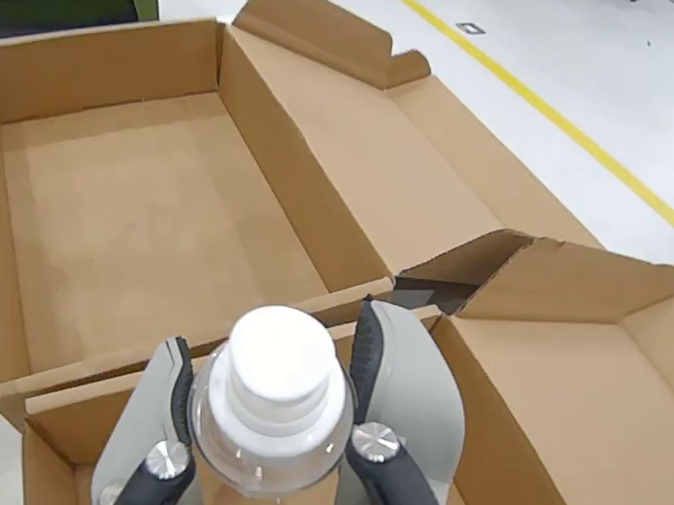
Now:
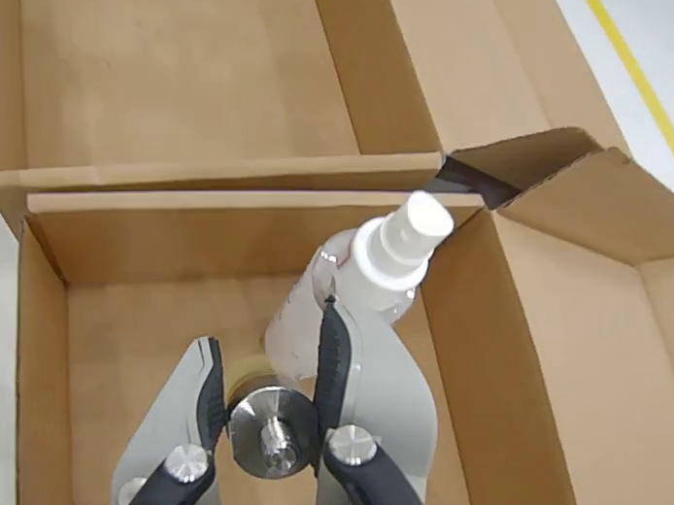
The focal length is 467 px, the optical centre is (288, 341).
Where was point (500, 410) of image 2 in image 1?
[513, 504]
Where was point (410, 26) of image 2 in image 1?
[339, 174]
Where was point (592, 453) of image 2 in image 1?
out of view
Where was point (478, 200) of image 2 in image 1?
[435, 310]
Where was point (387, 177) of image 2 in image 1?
[346, 307]
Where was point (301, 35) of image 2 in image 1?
[253, 198]
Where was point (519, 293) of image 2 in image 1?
[494, 386]
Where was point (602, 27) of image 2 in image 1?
[534, 106]
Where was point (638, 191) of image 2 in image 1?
[583, 262]
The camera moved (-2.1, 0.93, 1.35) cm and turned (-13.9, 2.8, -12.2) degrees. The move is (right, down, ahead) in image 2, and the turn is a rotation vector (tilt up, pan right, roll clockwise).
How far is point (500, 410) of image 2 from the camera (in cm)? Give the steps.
Match in image 1: (513, 504)
Lens distortion: small
Without the rotation = (513, 504) rotated by (13.9, -2.8, 12.2) degrees = (448, 421)
Parallax in x = 448 - 500 = -52 px
Pixels from centre = 448 - 288 = 160 px
Depth = (focal length * move right - pixels from centre * move ahead) / parallax = (467 * (-2.1) - 160 * 1.35) / (-52) = (-980.7 - 216) / (-52) = -1196.7 / (-52) = 23.0 cm
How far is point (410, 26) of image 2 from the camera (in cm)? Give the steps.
Match in image 1: (339, 174)
Lens distortion: too large to triangulate
Depth by eye: about 26.2 cm
